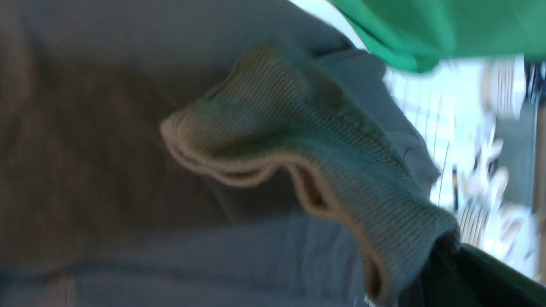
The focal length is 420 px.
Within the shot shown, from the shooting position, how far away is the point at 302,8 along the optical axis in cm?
37.7

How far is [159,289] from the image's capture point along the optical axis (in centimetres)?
28.4

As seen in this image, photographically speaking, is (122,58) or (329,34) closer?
(122,58)

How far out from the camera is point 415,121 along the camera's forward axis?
0.577 m

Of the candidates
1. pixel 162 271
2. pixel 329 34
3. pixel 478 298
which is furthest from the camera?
pixel 329 34

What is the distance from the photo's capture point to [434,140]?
0.632 meters

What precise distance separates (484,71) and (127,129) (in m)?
0.735

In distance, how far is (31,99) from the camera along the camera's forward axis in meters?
0.223

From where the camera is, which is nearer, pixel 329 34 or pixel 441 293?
pixel 441 293

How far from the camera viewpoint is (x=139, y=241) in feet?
0.897

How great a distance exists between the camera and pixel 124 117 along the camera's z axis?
261 mm

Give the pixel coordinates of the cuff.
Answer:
[307,151]

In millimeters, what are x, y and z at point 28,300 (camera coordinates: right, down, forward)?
(-130, 78, 227)

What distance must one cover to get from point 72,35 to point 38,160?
0.228 ft

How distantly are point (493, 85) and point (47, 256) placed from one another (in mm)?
852

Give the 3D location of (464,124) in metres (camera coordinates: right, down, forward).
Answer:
(0.330, -0.051, 0.732)

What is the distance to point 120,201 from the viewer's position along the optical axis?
10.34 inches

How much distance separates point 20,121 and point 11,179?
0.030 m
